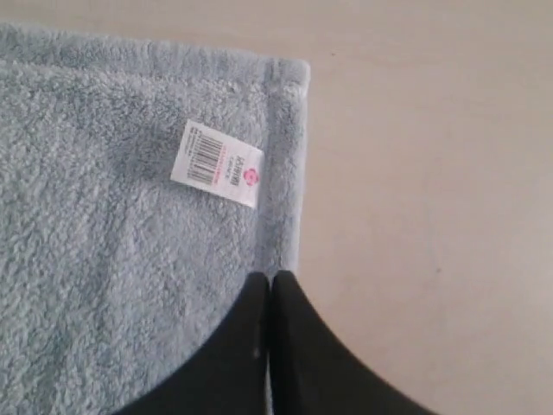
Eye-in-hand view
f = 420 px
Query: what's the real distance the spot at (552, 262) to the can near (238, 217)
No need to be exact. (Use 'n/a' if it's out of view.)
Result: n/a
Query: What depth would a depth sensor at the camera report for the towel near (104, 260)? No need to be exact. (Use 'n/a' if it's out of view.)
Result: The depth is 195 mm.
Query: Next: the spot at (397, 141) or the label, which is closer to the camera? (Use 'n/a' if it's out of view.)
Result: That would be the label.
